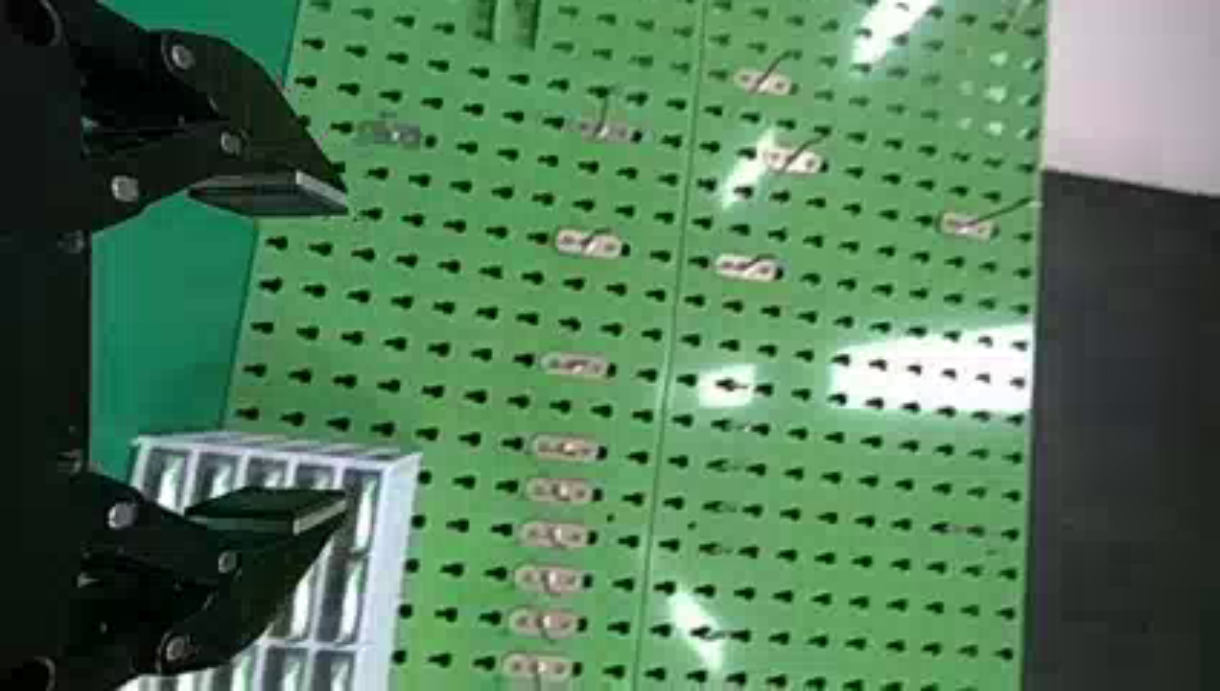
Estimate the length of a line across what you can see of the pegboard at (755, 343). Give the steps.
Actual span ≈ 98.4 cm
Endpoints: (243, 340), (1031, 346)
Apparent span = √((1031 - 243)² + (346 - 340)²) = 788 px
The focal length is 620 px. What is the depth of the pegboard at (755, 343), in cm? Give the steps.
Distance from the camera = focal length × actual span / apparent span = 620 × 98.4 / 788 = 77.4 cm
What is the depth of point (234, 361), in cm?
69.1
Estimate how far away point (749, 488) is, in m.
0.755
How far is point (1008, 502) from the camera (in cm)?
79.7
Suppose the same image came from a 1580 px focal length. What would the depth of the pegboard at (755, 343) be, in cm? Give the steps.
Distance from the camera = focal length × actual span / apparent span = 1580 × 98.4 / 788 = 197.3 cm
